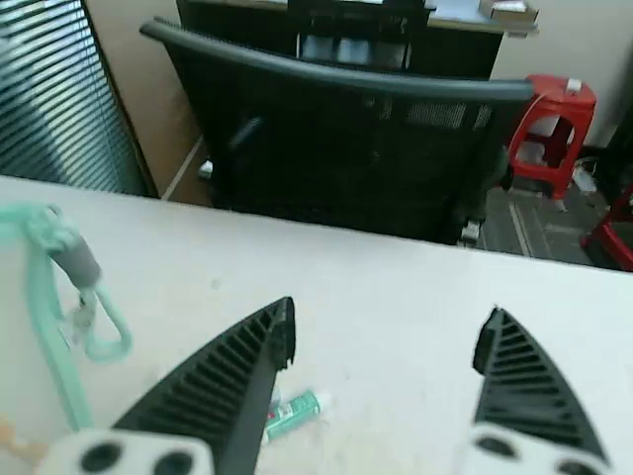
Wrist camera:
which is deeper point [472, 145] or point [604, 406]
Tell me briefly.
Point [472, 145] is further away.
distance from point [472, 145] to point [604, 406]? Report lengths in cm. Tell me briefly.
My estimate is 34.2 cm.
Is the distance from the camera to point [456, 297] greater than the distance to point [432, 384]?
Yes.
Range to point [141, 381]? Report lengths in cm. Tell me briefly.
Maybe 41.1 cm.
In this picture, how far from the camera is point [483, 256]? Report lengths in cm. Tell me briefly.
Its depth is about 56.8 cm.
How far does the camera sit from point [435, 85]? Report lengths in cm. Tell me briefly.
Approximately 51.8 cm.
How much distance lies between point [483, 256] and point [432, 384], point to point? Report lengths in cm. Tell me briefly.
Roughly 20.5 cm in a straight line.
I want to know how far point [456, 297] is from point [141, 381]. Report lengths in cm. Tell me briefly.
Straight line: 34.1 cm.
